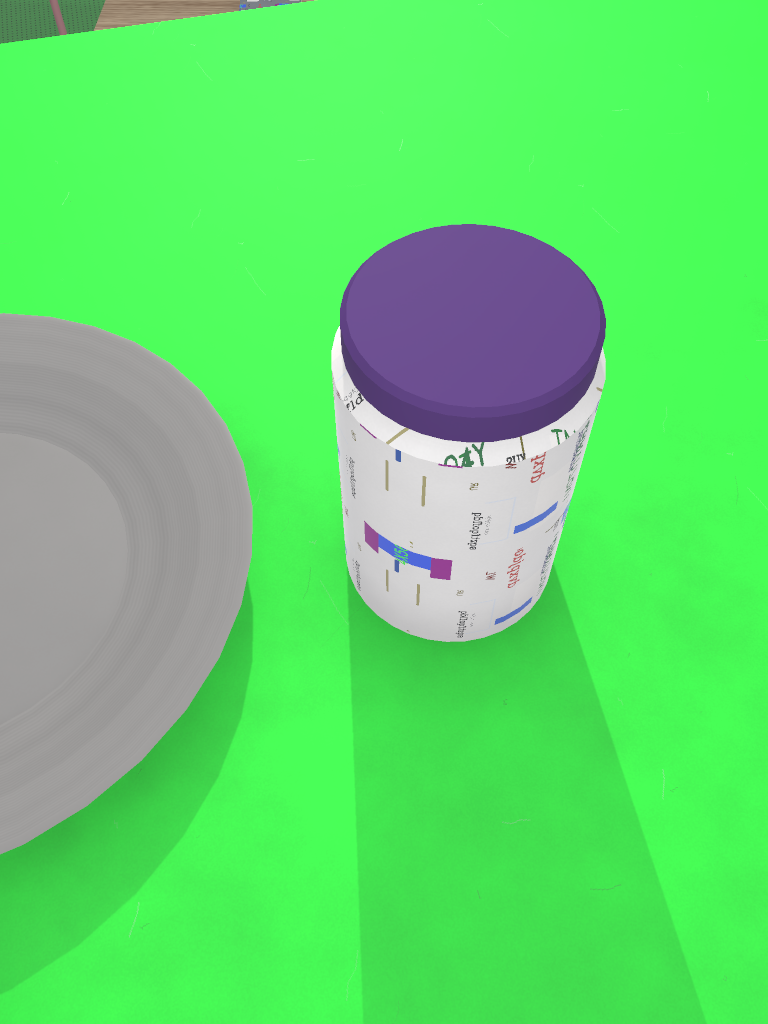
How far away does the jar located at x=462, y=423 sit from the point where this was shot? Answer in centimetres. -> The jar located at x=462, y=423 sits about 25.8 cm away.
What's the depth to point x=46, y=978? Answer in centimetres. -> Somewhere near 30.7 cm.
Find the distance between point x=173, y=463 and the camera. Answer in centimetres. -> It's roughly 40.2 cm from the lens.
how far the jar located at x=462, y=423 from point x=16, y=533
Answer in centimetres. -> The distance is about 22.5 cm.
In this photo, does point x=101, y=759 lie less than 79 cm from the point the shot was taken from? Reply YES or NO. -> YES
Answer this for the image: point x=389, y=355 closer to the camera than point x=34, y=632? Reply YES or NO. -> YES
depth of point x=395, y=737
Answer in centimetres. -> That's 35.0 cm.
